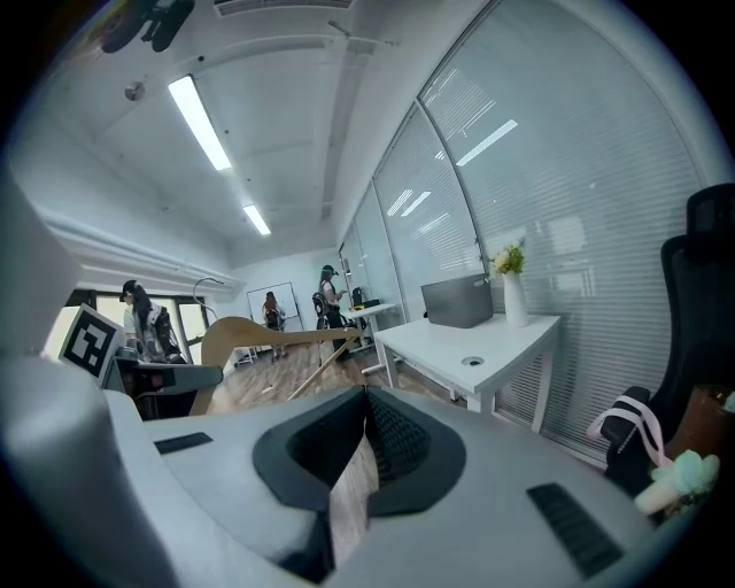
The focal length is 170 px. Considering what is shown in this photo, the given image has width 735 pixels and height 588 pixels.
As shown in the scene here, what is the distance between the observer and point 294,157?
242.7 cm

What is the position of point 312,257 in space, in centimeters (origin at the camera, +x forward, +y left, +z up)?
(480.0, 156.0, 108.0)

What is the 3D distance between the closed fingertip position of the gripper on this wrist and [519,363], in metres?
0.558

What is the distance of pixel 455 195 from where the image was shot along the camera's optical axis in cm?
96.2

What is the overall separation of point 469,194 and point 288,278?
4560mm

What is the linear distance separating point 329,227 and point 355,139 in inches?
126.57

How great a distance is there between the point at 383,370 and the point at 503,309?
1.677 metres

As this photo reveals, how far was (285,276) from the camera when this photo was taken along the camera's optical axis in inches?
176.38

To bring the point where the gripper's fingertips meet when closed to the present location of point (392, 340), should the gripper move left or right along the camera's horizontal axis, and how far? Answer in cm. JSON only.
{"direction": "right", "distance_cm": 13.9}

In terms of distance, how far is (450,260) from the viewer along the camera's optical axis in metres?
1.157

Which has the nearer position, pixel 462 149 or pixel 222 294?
pixel 462 149

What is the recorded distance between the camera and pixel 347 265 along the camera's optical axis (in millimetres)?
4483

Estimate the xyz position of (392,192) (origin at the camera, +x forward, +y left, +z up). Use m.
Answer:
(1.653, -0.263, 1.083)

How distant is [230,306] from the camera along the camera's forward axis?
390.0 cm

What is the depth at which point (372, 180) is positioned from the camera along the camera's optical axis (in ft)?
6.484

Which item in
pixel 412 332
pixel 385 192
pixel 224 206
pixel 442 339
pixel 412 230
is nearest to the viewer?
pixel 442 339

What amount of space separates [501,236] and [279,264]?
16.113ft

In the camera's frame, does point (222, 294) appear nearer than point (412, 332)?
No

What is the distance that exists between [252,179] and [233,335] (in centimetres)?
371.3

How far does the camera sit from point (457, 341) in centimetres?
64.3

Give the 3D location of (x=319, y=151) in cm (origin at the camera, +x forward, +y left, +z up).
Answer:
(233.6, 78.6, 240.4)

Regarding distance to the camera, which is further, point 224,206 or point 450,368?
point 224,206

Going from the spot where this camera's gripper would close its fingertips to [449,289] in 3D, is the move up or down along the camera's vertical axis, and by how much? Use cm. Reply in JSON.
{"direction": "up", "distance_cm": 7.9}

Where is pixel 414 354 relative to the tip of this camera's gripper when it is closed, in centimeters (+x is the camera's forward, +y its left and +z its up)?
(54.3, -19.2, -18.0)

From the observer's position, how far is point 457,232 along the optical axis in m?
1.033

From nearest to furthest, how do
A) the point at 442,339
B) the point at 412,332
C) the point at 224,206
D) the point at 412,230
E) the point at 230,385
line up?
the point at 442,339
the point at 412,332
the point at 412,230
the point at 230,385
the point at 224,206

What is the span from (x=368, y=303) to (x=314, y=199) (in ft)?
10.278
